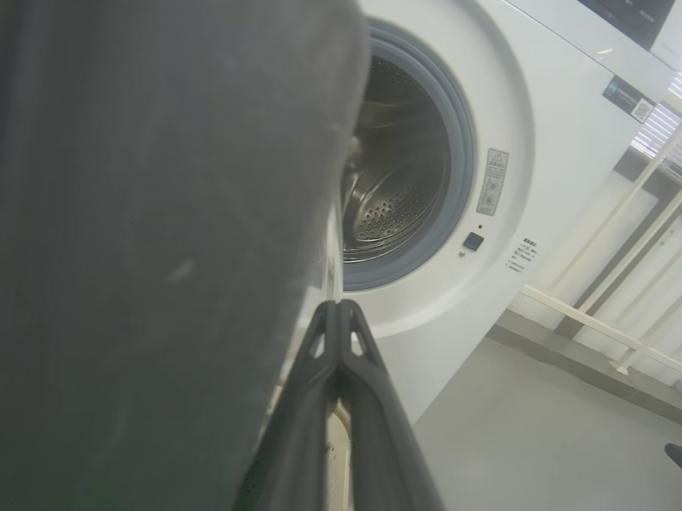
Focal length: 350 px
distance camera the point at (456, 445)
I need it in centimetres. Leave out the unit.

79.4

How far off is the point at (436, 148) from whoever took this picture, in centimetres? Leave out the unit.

45.2

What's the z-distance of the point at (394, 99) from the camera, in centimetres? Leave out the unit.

44.5

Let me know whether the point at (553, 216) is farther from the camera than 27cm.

yes

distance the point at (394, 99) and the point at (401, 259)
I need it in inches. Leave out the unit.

8.2

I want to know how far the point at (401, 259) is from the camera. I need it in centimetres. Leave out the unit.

49.2

